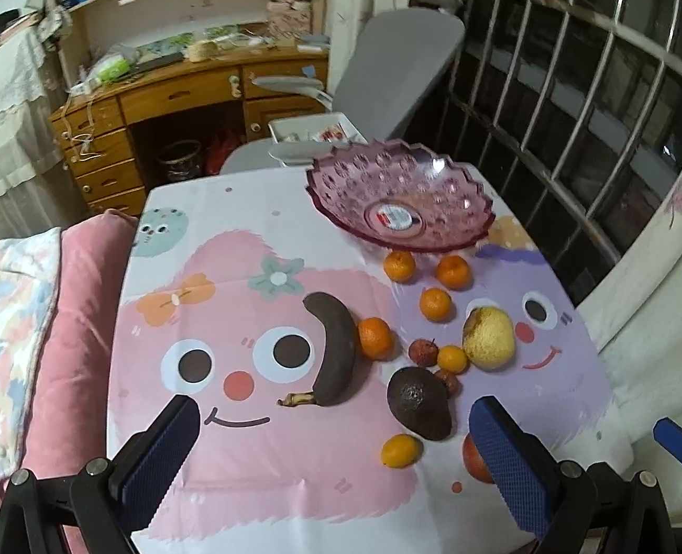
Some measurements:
> Is the surface at (107, 207) in excess of 300 cm from the lens?
Nope.
> Is the separation between the surface at (295, 303) and the camera under 16 cm?
Nope.
> Figure out the depth difference between the surface at (363, 34) and the closer surface at (141, 276)
41.7 cm.
> Of the two, the surface at (189, 163) and the surface at (322, 248), which one is farther back?
The surface at (189, 163).
> Compute the depth of the surface at (142, 221) in camera coordinates.
46.7 cm.
> From the surface at (363, 34), how far is the surface at (295, 303)?
92.2 cm.
